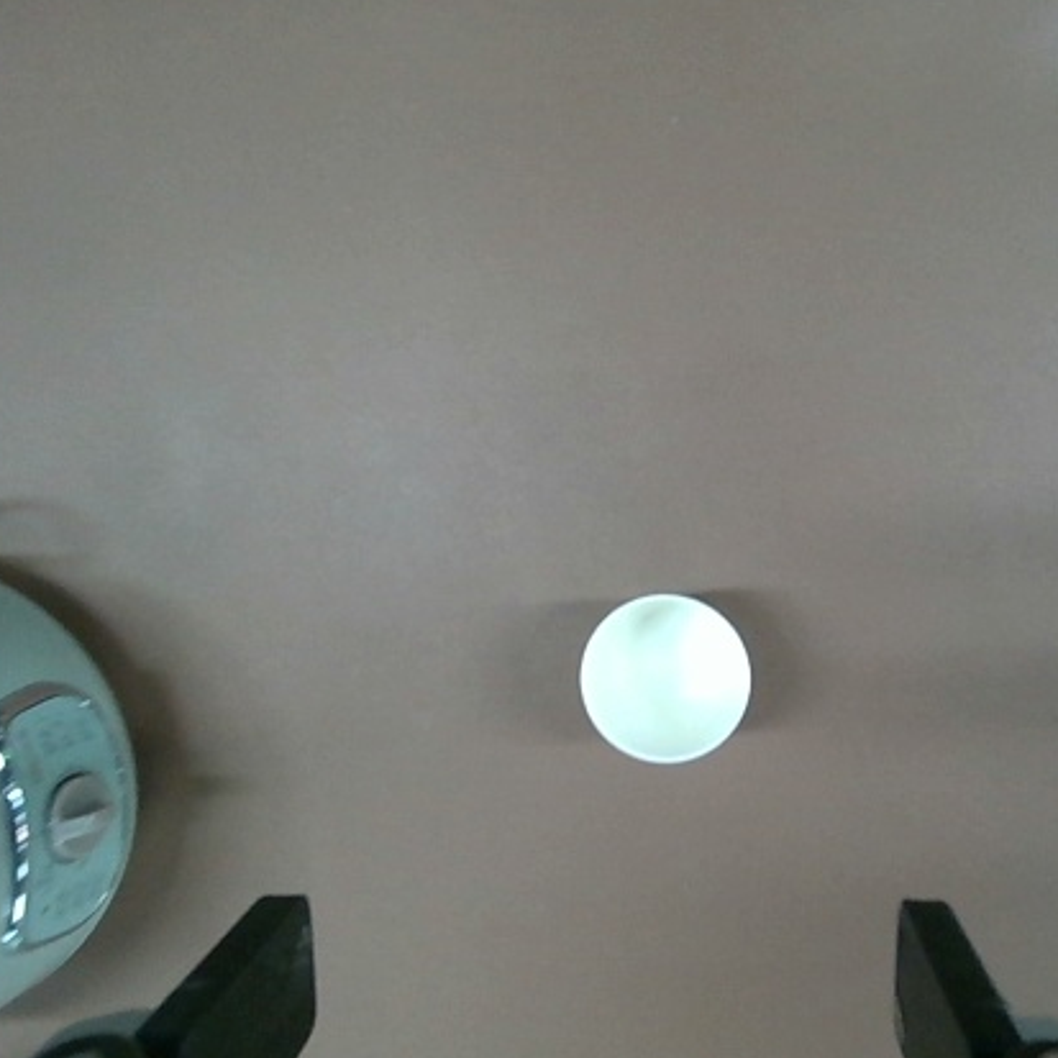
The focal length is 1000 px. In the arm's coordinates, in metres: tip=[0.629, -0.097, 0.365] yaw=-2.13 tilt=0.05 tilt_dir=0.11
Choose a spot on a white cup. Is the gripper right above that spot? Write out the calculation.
White cup: at (667, 662)
Going straight down, the gripper lands at: (668, 674)
Offset right in the picture ≈ -0.001 m
Offset up in the picture ≈ 0.006 m
Picture right, in the arm's axes = (cos(yaw), sin(yaw)) = (cos(-2.13), sin(-2.13)) = (-0.531, -0.848)
Picture up, in the arm's axes = (-sin(yaw), cos(yaw)) = (0.848, -0.531)
Move = offset right × picture right + offset up × picture up = -0.001 × (-0.531, -0.848) + 0.006 × (0.848, -0.531) = (0.006, -0.002) m
Goal = tip + move = (0.629, -0.097) + (0.006, -0.002) = (0.635, -0.099) m
Length of the move = √(0.006² + (-0.002)²) = 0.006 m
Lined up (within 0.02 m)? 0.006 < 0.02, so yes
